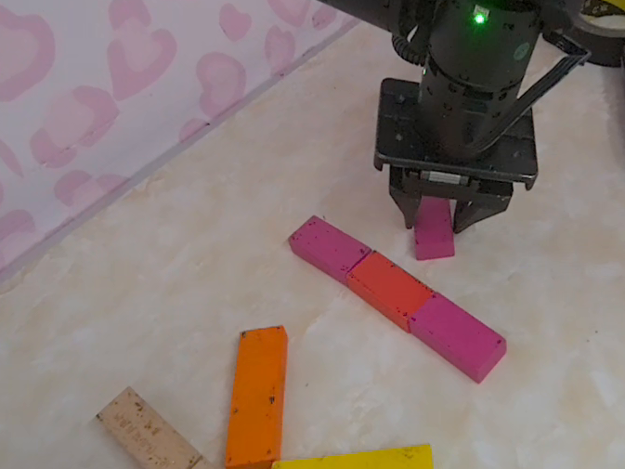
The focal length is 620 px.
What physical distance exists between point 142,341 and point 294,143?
0.678 ft

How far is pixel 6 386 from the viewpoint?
48.0 cm

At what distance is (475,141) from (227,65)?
0.383 metres

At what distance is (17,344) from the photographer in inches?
19.82

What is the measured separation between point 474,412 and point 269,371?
131 mm

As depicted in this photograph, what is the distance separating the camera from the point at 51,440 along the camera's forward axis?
0.441 metres

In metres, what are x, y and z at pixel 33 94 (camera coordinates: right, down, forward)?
(-0.206, -0.102, 0.555)

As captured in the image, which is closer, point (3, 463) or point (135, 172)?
point (3, 463)

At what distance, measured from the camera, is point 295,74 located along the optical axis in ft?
2.143

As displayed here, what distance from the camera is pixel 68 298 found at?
0.521 m

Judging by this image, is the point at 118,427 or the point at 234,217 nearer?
the point at 118,427

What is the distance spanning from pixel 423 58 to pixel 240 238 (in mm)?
239

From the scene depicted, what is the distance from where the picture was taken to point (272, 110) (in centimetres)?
62.1

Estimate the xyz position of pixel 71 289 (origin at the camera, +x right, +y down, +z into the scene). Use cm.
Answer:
(-17.1, 3.9, 52.6)

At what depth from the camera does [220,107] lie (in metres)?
0.668

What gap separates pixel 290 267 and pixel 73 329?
154 mm

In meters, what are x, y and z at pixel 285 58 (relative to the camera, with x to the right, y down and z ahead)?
(-0.021, -0.176, 0.695)

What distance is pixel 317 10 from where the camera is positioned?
698 millimetres

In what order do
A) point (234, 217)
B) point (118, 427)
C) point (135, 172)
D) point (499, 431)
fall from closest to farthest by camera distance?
point (499, 431) → point (118, 427) → point (234, 217) → point (135, 172)

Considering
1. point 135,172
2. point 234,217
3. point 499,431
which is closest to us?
point 499,431

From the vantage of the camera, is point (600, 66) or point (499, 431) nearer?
point (499, 431)

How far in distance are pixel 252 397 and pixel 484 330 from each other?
14.8 cm

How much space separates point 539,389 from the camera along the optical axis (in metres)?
0.363
